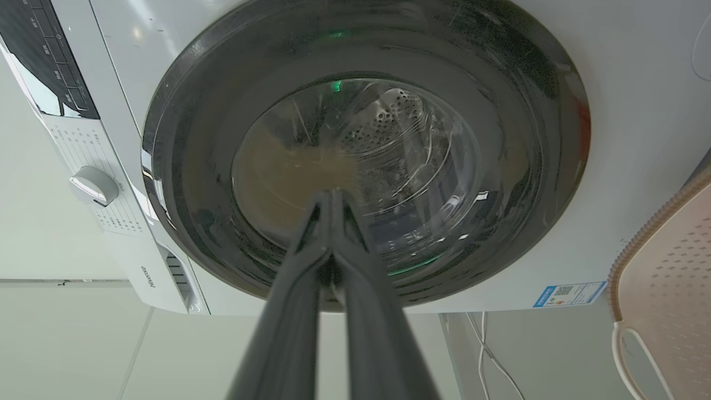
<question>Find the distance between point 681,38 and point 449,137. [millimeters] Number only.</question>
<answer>247</answer>
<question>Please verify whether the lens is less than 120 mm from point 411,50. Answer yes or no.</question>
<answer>no</answer>
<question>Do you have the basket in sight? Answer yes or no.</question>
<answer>yes</answer>
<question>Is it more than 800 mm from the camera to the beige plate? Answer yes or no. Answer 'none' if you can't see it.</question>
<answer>none</answer>
